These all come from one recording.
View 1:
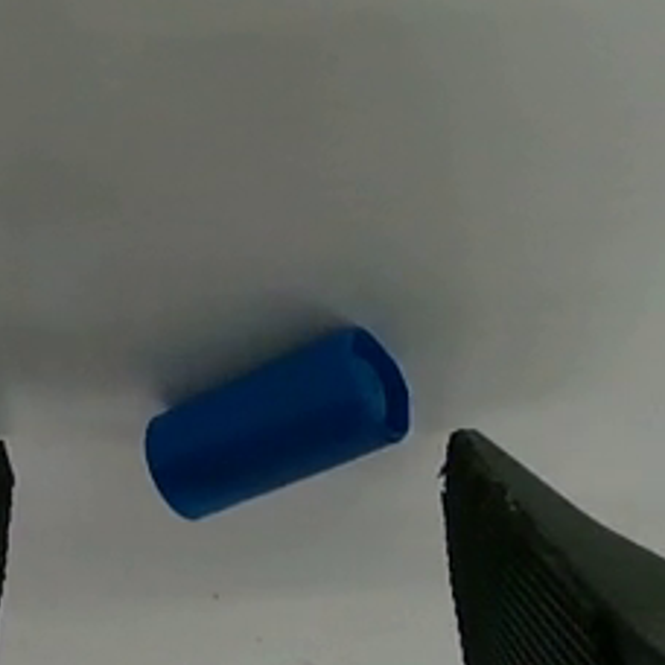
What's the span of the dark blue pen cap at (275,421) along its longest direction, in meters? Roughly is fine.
I'd say 0.03 metres.

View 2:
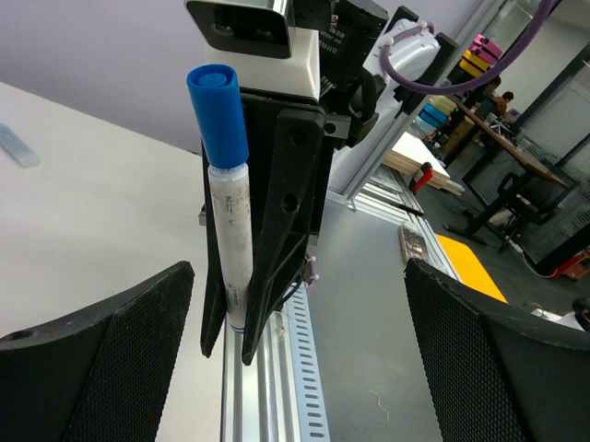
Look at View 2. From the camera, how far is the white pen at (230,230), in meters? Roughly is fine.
Its depth is about 0.14 metres.

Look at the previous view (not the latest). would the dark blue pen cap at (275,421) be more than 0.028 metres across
No.

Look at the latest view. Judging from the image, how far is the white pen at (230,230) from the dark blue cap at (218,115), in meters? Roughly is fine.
Around 0.05 metres, point to point.

